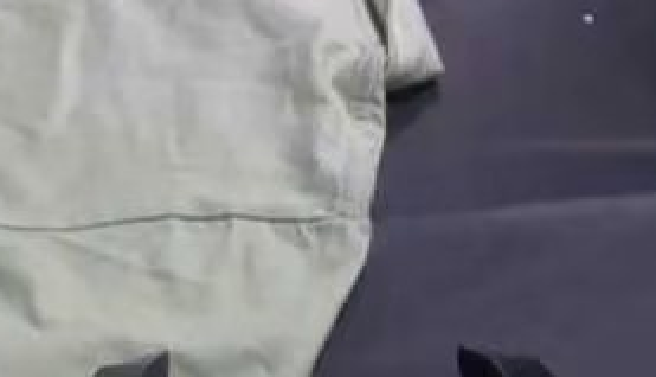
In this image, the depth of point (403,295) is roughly 27 centimeters.
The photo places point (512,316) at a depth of 26 centimeters.
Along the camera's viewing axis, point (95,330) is 26 centimeters out.
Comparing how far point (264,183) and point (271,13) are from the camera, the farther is point (271,13).
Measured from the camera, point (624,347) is 25 centimeters away.
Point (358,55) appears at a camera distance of 36 centimeters.
